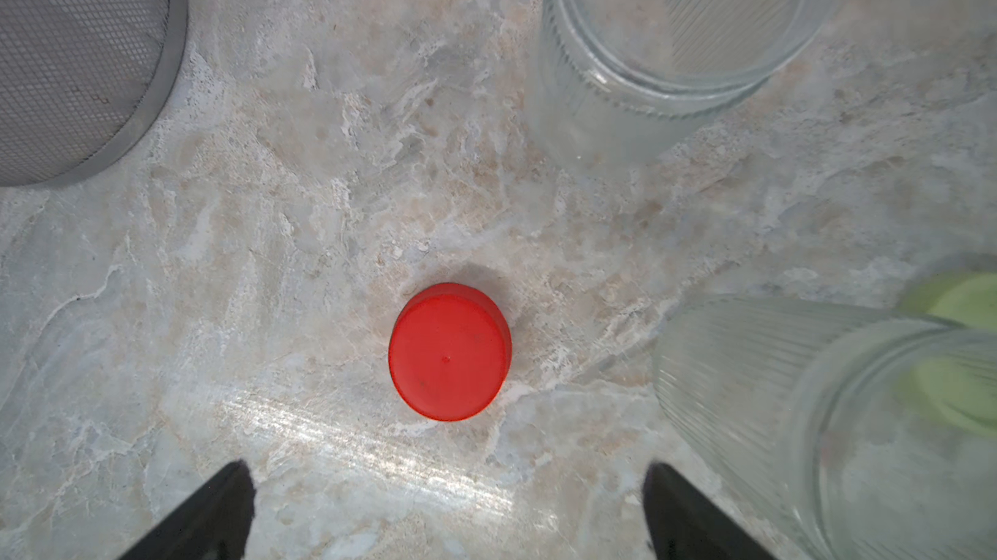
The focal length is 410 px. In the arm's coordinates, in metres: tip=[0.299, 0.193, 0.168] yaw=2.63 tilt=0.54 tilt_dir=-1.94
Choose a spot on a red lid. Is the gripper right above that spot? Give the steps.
Red lid: at (450, 352)
Where the gripper would land: (476, 370)
Error right in the picture ≈ -0.014 m
Error up in the picture ≈ 0.008 m
Picture right, in the arm's axes = (cos(yaw), sin(yaw)) = (cos(2.63), sin(2.63)) = (-0.872, 0.490)
Picture up, in the arm's axes = (-sin(yaw), cos(yaw)) = (-0.490, -0.872)
Move = error right × picture right + error up × picture up = -0.014 × (-0.872, 0.490) + 0.008 × (-0.490, -0.872) = (0.008, -0.014) m
Goal = tip + move = (0.299, 0.193) + (0.008, -0.014) = (0.307, 0.179) m
Distance to move = √(0.008² + (-0.014)²) = 0.016 m
Lined up (within 0.02 m)? 0.016 < 0.02, so yes
